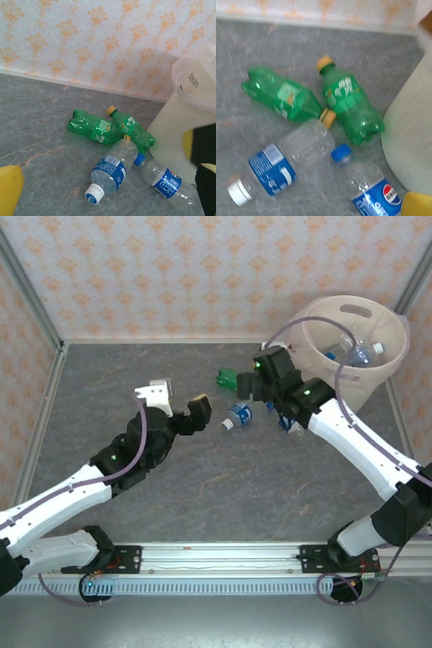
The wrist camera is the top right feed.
What's the spacing between the jaw tips and the white cap @ (240, 193)? -> 20.6 cm
In this picture, the blue cap @ (341, 153) is left of the gripper or right? -> right
if the hand moves 30 cm straight ahead, does it still fall short of the blue cap @ (341, 153)
Yes or no? -> no
